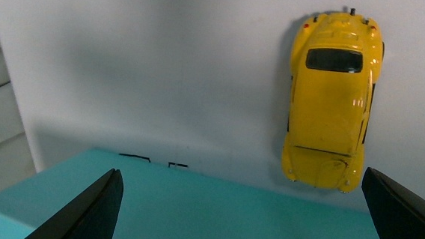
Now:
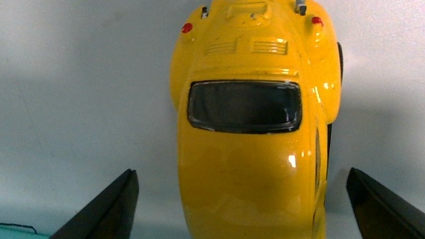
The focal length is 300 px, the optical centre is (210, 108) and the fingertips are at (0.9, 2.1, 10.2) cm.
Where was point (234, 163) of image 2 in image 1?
[327, 84]
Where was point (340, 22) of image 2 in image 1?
[385, 33]
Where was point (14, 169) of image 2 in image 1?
[155, 112]
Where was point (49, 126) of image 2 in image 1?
[192, 82]
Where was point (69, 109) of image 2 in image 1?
[210, 72]
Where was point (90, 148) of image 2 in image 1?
[215, 100]
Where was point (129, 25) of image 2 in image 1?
[266, 25]
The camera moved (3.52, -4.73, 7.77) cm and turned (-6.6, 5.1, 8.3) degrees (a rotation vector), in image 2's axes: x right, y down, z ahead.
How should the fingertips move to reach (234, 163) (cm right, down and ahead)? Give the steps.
In image 1: (327, 84)
Lens distortion: small
Corrected for the turn = (327, 84) rotated by (6.6, -5.1, -8.3) degrees = (292, 35)
Shift in y = 35 - 163 = -128 px
Pixels from centre = 35 - 108 = -73 px
Depth = (focal length × move down - pixels from centre × move ahead) / shift = (300 × (-4.73) - (-73) × 7.77) / (-128) = (-1419 - (-567.21)) / (-128) = -851.79 / (-128) = 6.7 cm
Right of the camera = (x - centre x) × depth / focal length = (234 - 210) × 6.7 / 300 = 0.5 cm
Down from the camera = (y - centre y) × depth / focal length = (163 - 108) × 6.7 / 300 = 1.2 cm
Offset = (right, down, depth) - fingertips = (0.5, 1.2, 6.7) - (0.9, 2.1, 10.2) = (-0.4, -0.9, -3.5) cm
Would closing now pinch that exact spot? no
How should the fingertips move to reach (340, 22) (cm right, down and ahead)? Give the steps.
In image 1: (385, 33)
Lens distortion: small
Corrected for the turn = (385, 33) rotated by (6.6, -5.1, -8.3) degrees = (342, -23)
Shift in y = -23 - 22 = -45 px
Pixels from centre = -23 - 108 = -131 px
Depth = (focal length × move down - pixels from centre × move ahead) / shift = (300 × (-4.73) - (-131) × 7.77) / (-45) = (-1419 - (-1017.87)) / (-45) = -401.13 / (-45) = 8.9 cm
Right of the camera = (x - centre x) × depth / focal length = (340 - 210) × 8.9 / 300 = 3.9 cm
Down from the camera = (y - centre y) × depth / focal length = (22 - 108) × 8.9 / 300 = -2.6 cm
Offset = (right, down, depth) - fingertips = (3.9, -2.6, 8.9) - (0.9, 2.1, 10.2) = (3.0, -4.7, -1.3) cm
Would closing now pinch that exact spot? no
